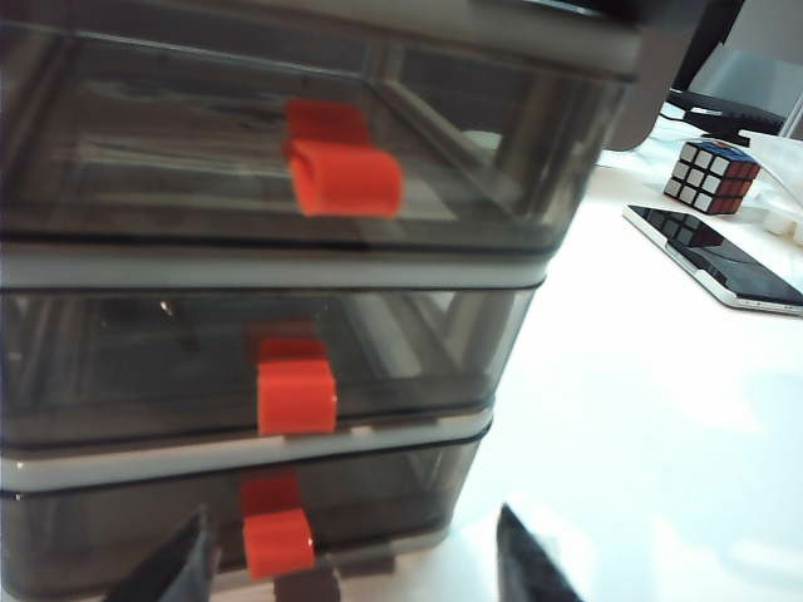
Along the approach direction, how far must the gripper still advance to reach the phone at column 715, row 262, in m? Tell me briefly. 0.350 m more.
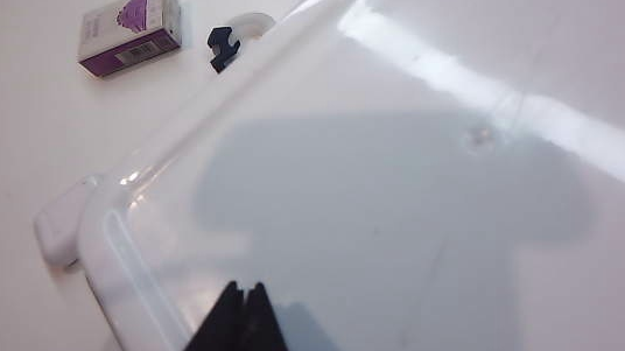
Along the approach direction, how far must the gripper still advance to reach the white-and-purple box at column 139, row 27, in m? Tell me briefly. 0.298 m more.
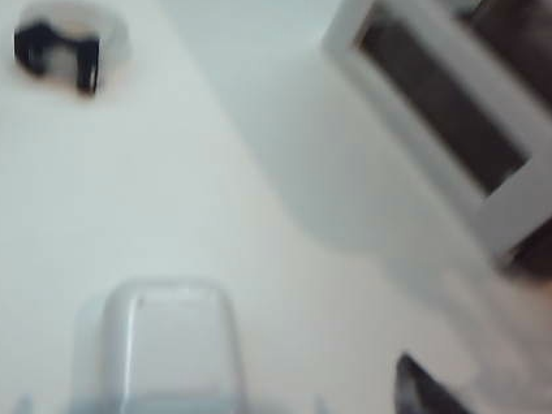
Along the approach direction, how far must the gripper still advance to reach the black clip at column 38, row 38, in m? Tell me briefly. 0.179 m more.
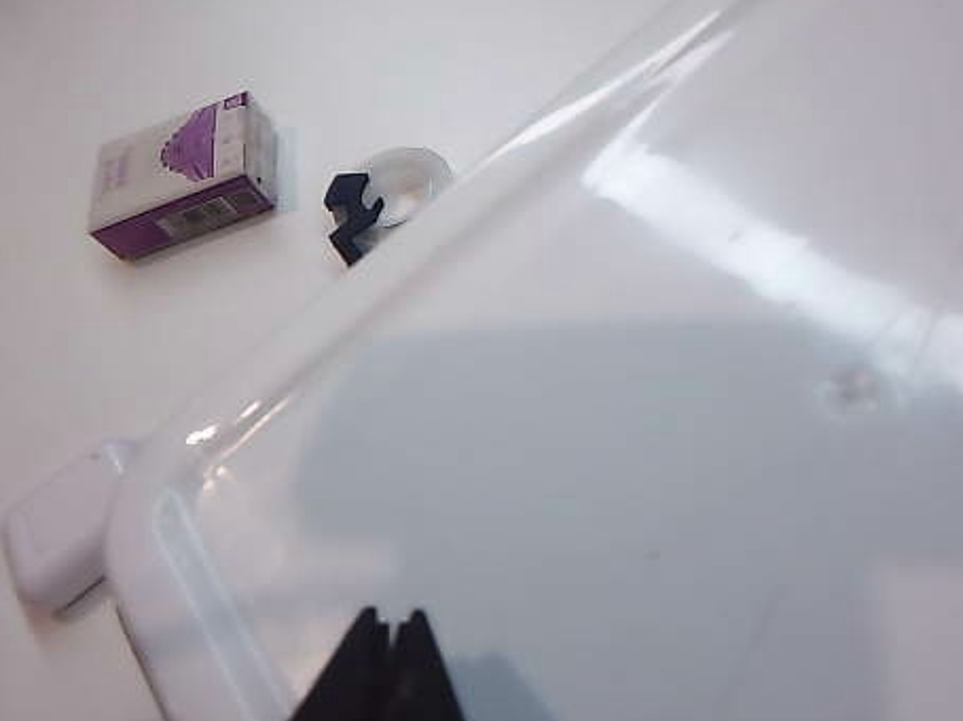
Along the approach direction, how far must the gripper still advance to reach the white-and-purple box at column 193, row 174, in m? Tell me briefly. 0.293 m more.
